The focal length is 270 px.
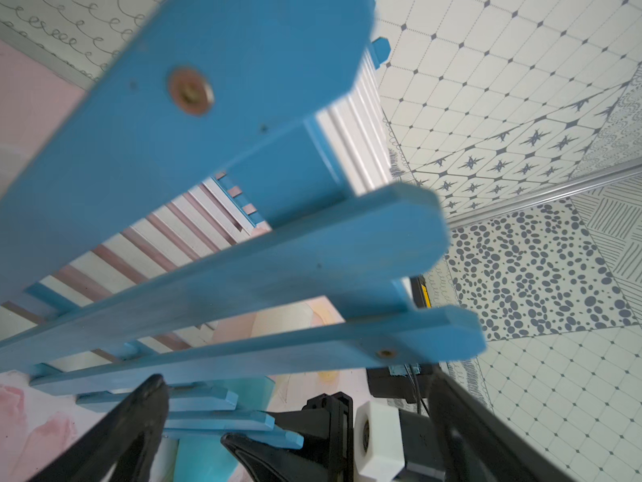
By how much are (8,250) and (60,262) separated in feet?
0.059

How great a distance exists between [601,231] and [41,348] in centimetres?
107.0

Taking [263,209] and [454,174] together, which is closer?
[263,209]

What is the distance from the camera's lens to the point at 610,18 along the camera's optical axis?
35.9cm

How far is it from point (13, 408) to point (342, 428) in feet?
0.811

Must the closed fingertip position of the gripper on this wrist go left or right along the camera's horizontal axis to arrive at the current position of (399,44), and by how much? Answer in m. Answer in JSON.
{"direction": "right", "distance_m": 0.103}

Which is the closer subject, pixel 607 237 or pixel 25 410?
pixel 25 410

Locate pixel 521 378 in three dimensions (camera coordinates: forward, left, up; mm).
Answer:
(766, -519, -335)

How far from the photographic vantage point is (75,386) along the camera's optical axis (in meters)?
0.175

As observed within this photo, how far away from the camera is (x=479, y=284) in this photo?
2.817 feet

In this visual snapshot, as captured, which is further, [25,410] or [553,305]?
[553,305]

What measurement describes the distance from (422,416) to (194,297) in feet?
0.559

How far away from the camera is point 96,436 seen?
6.3 centimetres

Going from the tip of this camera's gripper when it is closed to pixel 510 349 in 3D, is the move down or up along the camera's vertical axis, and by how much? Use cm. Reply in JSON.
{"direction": "down", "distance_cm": 22.6}

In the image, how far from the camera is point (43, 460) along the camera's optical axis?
7.33 inches

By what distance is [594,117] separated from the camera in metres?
0.541

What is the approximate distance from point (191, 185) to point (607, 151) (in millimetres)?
937

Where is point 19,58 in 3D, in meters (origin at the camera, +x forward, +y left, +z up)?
(0.228, 0.289, 0.163)

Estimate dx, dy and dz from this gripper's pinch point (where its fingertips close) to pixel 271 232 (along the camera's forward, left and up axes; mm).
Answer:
(-28, 4, 50)

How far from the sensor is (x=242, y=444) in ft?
0.645

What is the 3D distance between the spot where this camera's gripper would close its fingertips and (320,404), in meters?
0.179

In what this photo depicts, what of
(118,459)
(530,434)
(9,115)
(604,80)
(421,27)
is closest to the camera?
(118,459)

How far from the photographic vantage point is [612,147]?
663mm

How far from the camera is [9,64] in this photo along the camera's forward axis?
22.1cm

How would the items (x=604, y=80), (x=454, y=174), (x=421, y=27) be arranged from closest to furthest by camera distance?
(x=421, y=27), (x=604, y=80), (x=454, y=174)

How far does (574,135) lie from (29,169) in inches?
31.68

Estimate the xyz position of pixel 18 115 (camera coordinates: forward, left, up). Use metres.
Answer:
(0.219, 0.276, 0.107)
